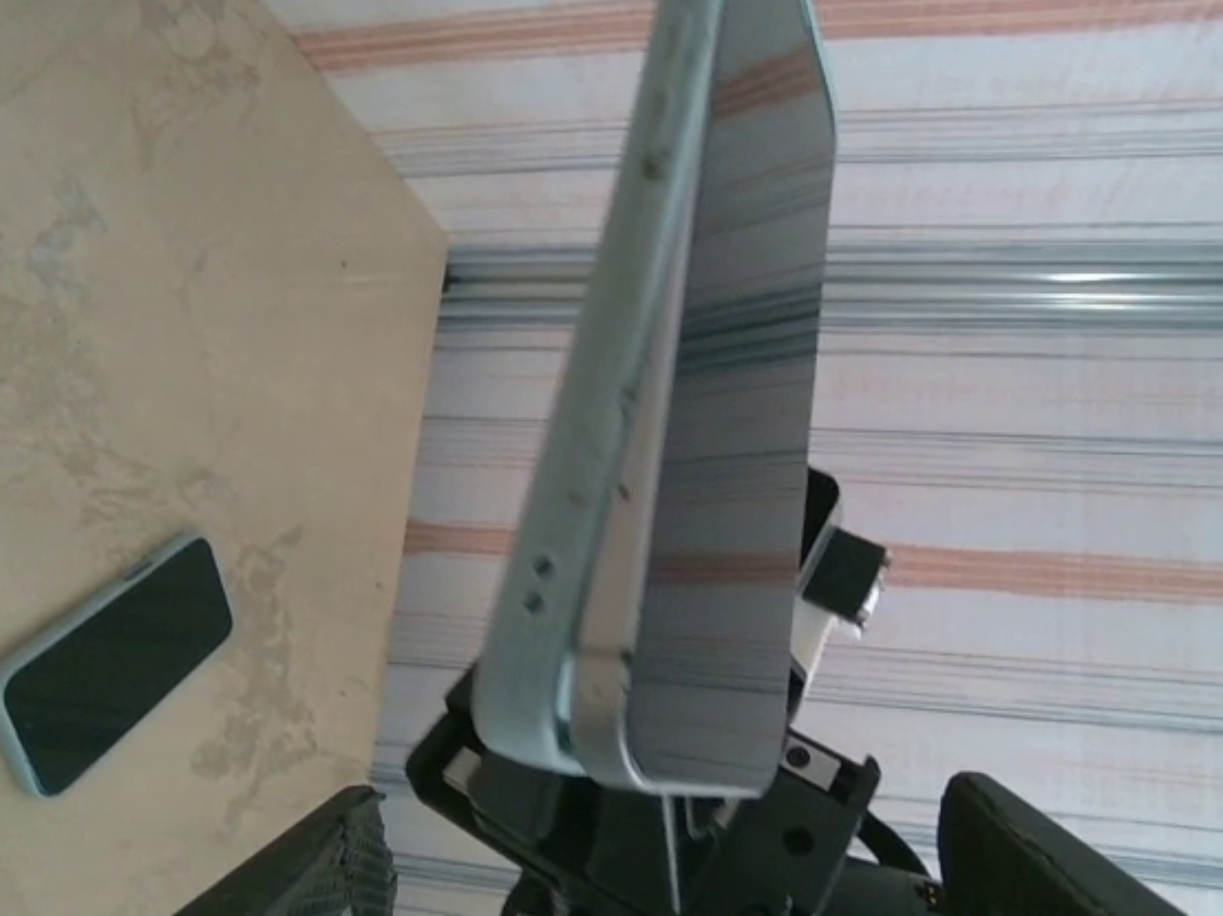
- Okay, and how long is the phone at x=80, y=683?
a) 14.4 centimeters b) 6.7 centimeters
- a
